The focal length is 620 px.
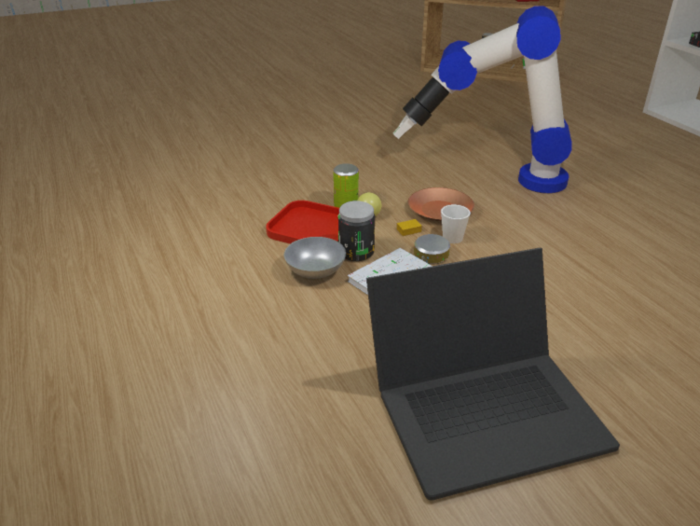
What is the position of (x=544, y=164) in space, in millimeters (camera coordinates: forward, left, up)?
(1718, -539, 272)

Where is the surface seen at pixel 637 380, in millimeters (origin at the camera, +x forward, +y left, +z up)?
(1156, -535, -218)

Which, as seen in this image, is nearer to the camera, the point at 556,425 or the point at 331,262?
the point at 556,425

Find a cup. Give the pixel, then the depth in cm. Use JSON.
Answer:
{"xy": [454, 222], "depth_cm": 149.8}

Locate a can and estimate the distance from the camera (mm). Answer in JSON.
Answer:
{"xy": [345, 184], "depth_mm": 1605}

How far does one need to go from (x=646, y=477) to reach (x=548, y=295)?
47.3 cm

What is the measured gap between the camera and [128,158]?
6.419 ft

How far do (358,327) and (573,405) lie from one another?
437mm

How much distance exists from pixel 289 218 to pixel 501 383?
29.50 inches

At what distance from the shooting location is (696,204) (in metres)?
1.701

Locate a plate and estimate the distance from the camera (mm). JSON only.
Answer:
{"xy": [436, 200], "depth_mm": 1714}

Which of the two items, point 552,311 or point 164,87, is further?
point 164,87

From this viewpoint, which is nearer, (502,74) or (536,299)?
(536,299)

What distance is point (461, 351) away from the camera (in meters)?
1.147

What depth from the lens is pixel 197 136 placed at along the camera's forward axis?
2.094 meters

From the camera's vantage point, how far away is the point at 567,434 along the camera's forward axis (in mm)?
1038

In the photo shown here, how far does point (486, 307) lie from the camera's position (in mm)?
1146

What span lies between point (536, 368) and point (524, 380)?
4.1cm

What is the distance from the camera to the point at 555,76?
1.610 m

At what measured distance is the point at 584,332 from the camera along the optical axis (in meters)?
1.267
